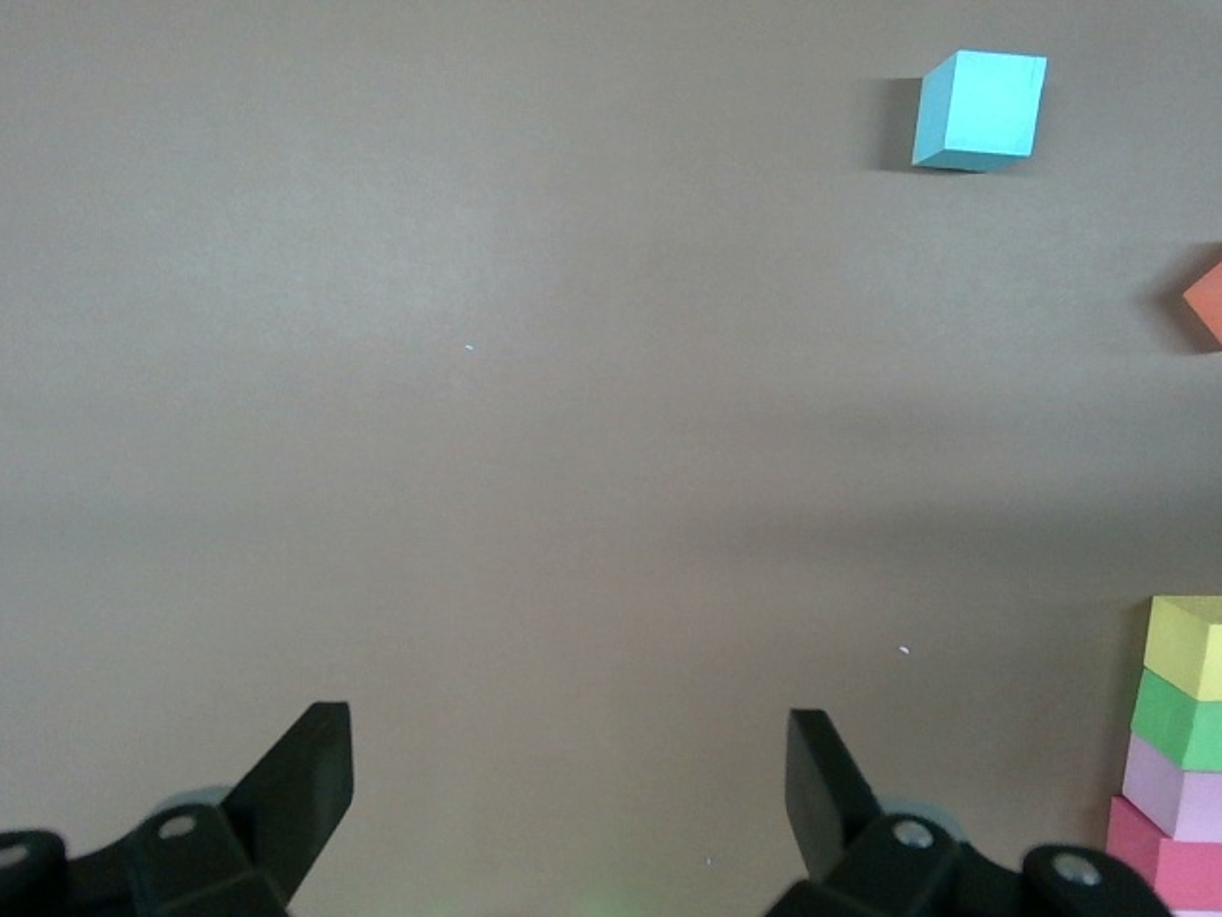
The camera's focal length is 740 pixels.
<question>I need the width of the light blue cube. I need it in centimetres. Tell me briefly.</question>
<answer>The light blue cube measures 7.7cm across.</answer>
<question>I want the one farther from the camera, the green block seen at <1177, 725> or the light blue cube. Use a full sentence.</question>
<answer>Between the green block seen at <1177, 725> and the light blue cube, the more distant from the lens is the green block.</answer>
